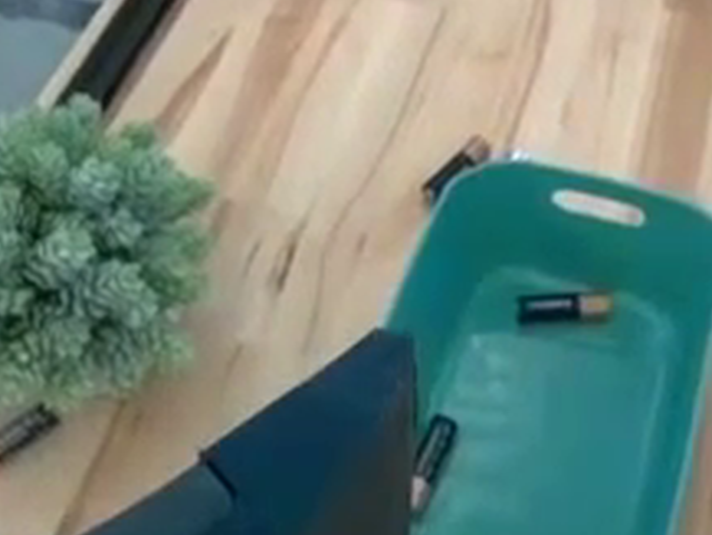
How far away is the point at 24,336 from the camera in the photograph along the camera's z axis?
18.55 inches

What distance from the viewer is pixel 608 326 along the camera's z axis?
55.4 cm

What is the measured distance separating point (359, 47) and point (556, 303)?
23.6 cm

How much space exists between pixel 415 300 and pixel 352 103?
0.20 metres

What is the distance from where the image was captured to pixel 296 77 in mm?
679

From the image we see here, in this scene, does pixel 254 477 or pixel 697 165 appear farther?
pixel 697 165

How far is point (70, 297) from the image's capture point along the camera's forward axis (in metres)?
0.47

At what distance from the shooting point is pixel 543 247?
0.56m

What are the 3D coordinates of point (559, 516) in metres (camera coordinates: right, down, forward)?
(0.097, 0.118, 0.503)

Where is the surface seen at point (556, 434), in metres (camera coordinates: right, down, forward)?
(0.100, 0.083, 0.525)

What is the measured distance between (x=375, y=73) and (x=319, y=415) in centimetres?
60.7

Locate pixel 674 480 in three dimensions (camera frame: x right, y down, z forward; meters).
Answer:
(0.142, 0.095, 0.464)

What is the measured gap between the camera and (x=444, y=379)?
0.55 meters

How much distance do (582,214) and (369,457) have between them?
1.554 ft

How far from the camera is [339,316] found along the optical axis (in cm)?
57.8

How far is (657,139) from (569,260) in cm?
12.3

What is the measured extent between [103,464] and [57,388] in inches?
2.86

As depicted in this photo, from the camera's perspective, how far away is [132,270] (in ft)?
1.53

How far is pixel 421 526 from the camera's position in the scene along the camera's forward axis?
1.659ft
